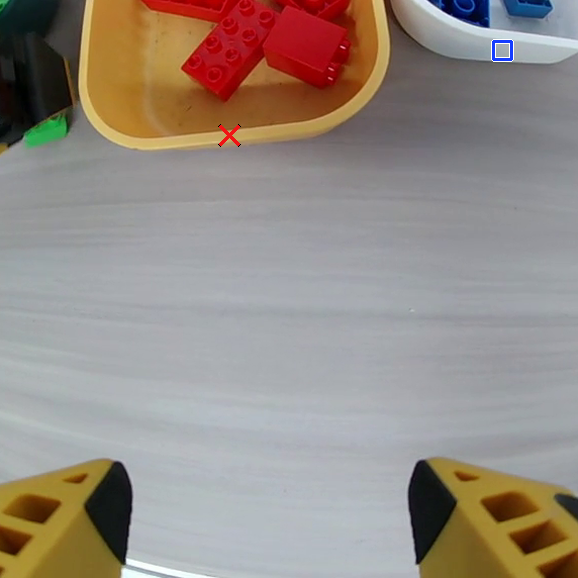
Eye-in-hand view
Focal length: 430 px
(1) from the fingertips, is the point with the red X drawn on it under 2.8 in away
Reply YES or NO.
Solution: NO
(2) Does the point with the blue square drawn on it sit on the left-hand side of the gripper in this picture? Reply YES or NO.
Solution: NO
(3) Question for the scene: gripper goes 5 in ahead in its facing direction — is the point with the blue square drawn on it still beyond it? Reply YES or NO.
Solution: YES
